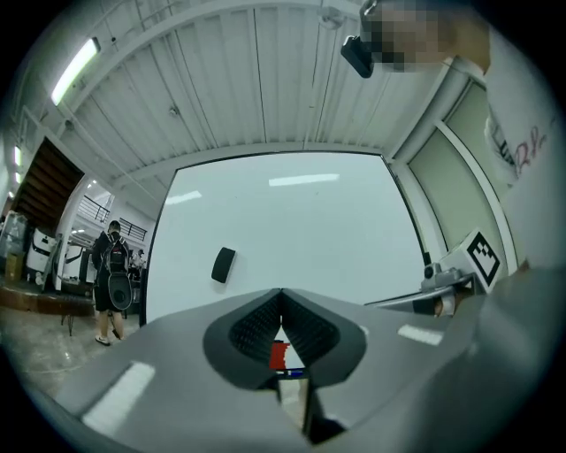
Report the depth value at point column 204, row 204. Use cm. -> 49.7
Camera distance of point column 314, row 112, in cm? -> 126.9
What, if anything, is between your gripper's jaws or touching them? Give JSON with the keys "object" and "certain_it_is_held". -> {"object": "a small item with red and white parts, seen between the jaws", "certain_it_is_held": false}
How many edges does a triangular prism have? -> Nine edges
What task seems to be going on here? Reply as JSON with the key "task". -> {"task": "working at a whiteboard, possibly wiping it or handling its eraser"}
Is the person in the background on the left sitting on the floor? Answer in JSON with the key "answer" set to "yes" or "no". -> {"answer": "no"}
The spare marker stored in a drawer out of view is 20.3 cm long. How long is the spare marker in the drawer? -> 20.3 cm
